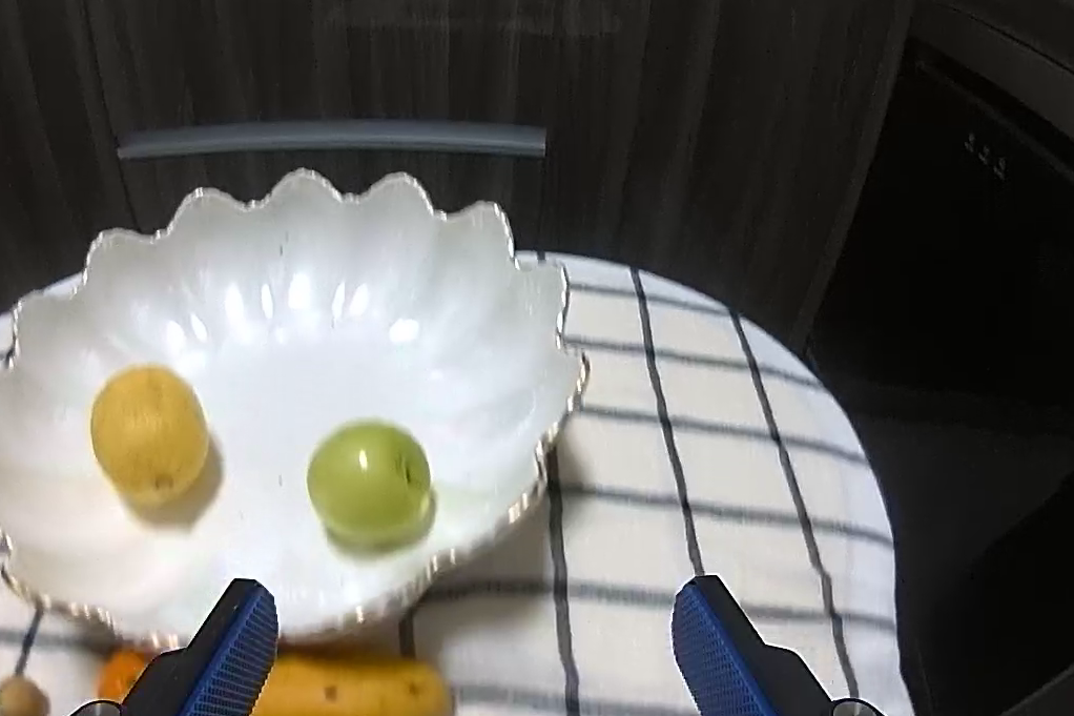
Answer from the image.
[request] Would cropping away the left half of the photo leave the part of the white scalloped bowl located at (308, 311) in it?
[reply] No
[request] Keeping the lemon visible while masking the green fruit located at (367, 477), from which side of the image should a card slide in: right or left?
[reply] Right
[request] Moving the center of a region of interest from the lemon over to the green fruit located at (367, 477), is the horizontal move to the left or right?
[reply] Right
